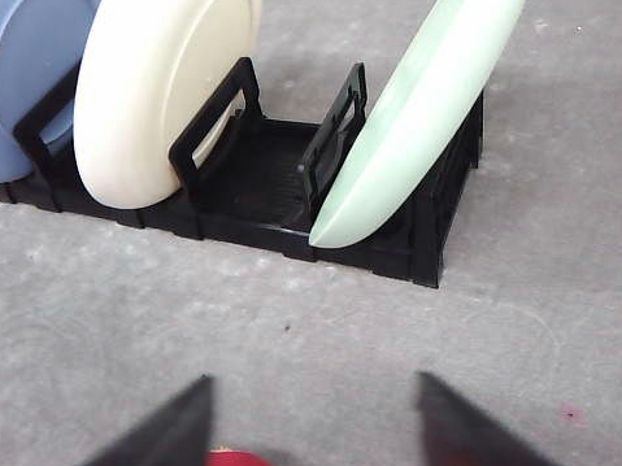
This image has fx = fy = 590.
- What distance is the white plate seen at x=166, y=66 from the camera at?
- 317 millimetres
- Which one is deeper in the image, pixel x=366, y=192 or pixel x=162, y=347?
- pixel x=162, y=347
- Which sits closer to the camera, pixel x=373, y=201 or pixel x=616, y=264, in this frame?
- pixel x=373, y=201
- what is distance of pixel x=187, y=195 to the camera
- 391 millimetres
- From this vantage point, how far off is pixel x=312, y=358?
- 335 millimetres
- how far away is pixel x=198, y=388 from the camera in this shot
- 118 millimetres
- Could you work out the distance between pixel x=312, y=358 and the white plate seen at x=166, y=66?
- 180 millimetres
